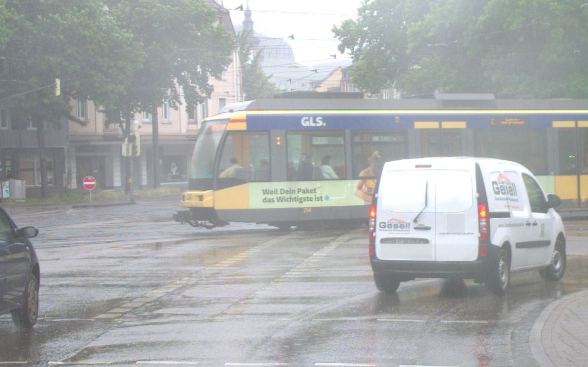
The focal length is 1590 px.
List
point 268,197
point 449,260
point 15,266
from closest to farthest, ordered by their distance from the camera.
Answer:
1. point 15,266
2. point 449,260
3. point 268,197

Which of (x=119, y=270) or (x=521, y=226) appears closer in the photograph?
(x=521, y=226)

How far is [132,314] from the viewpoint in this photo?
17.5 meters

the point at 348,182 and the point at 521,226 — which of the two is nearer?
the point at 521,226

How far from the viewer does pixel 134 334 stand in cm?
1537

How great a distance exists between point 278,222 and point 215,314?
22.4m

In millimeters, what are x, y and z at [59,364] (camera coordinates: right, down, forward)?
(-1920, 1478, 13069)

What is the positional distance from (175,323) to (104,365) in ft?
11.8

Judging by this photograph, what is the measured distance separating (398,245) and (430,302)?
1127 millimetres

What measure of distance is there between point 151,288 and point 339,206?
1854 centimetres

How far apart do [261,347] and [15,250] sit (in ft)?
8.15

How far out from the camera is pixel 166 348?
14050 millimetres

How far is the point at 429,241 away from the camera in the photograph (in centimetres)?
2014

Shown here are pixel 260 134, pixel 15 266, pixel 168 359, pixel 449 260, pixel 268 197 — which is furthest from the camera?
pixel 260 134

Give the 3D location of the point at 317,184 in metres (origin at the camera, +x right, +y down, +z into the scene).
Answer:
(0.58, 0.02, 39.36)

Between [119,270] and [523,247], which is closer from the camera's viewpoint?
[523,247]

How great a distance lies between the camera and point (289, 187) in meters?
39.1

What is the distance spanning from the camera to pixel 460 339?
19.9 metres

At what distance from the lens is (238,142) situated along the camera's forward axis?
135ft

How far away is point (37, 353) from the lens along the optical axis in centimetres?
1317

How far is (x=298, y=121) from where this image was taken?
1545 inches

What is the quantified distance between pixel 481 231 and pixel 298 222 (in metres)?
20.5

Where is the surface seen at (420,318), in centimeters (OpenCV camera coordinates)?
(160, 171, 2009)
